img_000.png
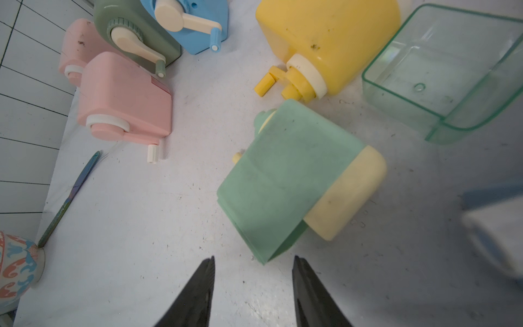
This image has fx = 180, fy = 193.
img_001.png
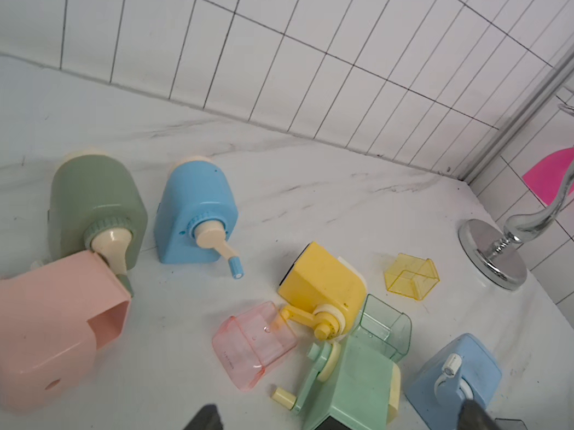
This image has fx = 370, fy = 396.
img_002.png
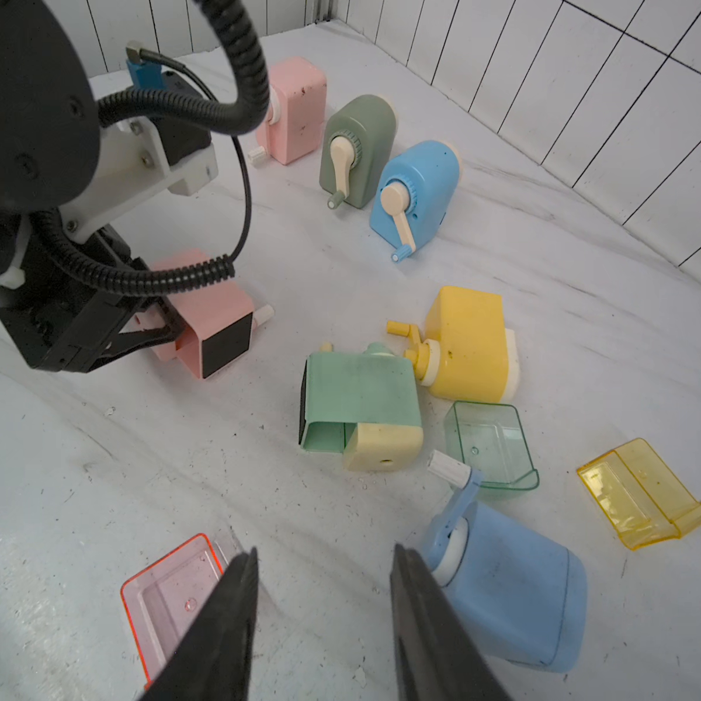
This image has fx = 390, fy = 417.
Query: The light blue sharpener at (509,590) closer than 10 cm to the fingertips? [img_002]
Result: No.
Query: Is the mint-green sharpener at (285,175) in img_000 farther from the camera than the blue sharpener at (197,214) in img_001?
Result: No.
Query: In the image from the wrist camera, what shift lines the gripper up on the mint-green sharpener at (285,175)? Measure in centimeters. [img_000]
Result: right by 1.6, then up by 4.0
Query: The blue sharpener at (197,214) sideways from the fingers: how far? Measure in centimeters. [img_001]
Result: left by 11.0
